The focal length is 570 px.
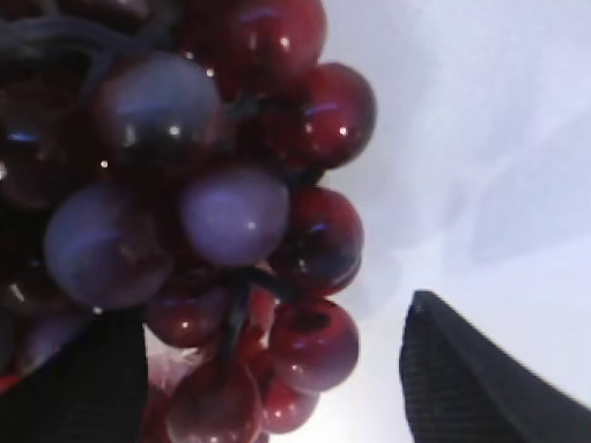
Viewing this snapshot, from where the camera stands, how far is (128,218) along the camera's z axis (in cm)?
7.8

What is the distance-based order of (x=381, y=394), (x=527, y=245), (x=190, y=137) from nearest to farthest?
(x=190, y=137) → (x=527, y=245) → (x=381, y=394)

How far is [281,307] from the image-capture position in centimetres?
11.1

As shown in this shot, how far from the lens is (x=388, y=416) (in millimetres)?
163

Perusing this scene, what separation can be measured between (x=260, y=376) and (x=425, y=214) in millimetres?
51

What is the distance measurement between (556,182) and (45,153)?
10.4cm

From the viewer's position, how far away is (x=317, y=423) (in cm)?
16.5

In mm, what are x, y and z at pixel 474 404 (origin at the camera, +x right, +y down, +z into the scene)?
(26, 27, 86)

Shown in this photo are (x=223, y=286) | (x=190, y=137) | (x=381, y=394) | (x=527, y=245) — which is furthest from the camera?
(x=381, y=394)

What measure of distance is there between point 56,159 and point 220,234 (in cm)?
2.5

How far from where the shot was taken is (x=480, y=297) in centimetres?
14.2

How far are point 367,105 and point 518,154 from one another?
1.78 inches

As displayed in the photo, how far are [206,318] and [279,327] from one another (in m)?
0.014

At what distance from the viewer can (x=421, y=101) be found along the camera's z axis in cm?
11.9

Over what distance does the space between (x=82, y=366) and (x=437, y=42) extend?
88 millimetres

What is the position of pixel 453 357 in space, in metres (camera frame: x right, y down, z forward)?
(0.025, 0.022, 0.093)

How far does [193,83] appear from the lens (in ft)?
0.243

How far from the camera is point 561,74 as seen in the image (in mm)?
115

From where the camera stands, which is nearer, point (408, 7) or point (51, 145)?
point (51, 145)

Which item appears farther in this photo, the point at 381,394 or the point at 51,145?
the point at 381,394

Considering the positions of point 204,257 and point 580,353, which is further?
point 580,353

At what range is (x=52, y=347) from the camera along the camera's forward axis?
10.7 cm

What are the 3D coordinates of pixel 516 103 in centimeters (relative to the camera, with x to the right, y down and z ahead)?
(4.6, -2.4, 11.8)
